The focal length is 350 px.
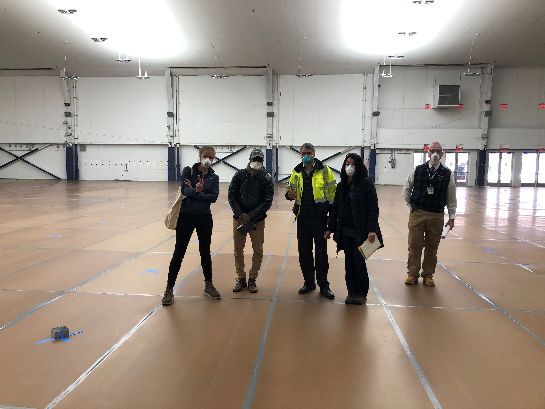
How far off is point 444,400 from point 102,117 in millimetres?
30004

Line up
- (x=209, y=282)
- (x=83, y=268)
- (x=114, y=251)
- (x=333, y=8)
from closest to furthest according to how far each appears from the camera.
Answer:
(x=209, y=282)
(x=83, y=268)
(x=114, y=251)
(x=333, y=8)

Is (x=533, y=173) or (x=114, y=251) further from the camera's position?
(x=533, y=173)

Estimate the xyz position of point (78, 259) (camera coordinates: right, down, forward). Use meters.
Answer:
(-3.37, 0.95, 6.07)

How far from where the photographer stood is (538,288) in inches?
191

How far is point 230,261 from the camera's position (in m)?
6.11

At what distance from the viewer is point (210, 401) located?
2.46 metres

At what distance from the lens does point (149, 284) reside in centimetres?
488

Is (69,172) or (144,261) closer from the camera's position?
(144,261)

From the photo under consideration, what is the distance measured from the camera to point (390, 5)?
15727mm

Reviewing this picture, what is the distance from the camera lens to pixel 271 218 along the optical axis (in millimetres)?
10727

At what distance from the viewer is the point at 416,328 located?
3619 millimetres

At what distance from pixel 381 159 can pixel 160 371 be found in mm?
25747

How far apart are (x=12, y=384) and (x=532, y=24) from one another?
950 inches

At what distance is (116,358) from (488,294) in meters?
4.49

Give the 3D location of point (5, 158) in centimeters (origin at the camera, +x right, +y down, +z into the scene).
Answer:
(-2155, -369, 2814)

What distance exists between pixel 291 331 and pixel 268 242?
4195mm

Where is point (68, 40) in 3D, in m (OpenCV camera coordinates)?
(-12.34, -9.94, 21.11)

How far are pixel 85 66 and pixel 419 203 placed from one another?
28.0m

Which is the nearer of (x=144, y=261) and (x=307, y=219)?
(x=307, y=219)

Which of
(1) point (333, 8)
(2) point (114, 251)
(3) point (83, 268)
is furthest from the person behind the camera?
(1) point (333, 8)

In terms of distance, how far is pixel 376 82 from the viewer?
25.0 meters

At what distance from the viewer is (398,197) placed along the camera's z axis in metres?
17.7
